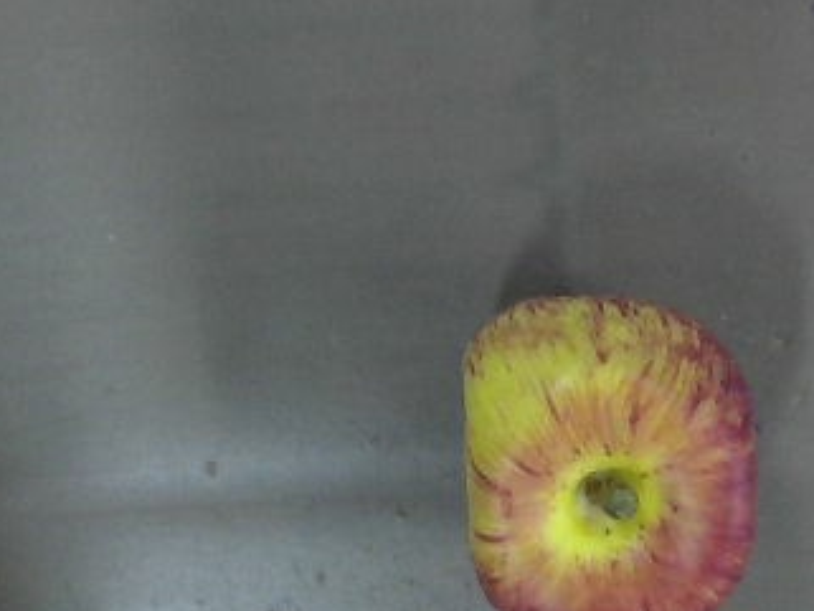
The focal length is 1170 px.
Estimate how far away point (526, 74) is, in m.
0.28
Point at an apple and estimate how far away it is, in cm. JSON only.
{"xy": [612, 414], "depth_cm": 22.0}
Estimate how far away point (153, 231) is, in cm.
28.4
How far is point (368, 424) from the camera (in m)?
0.29
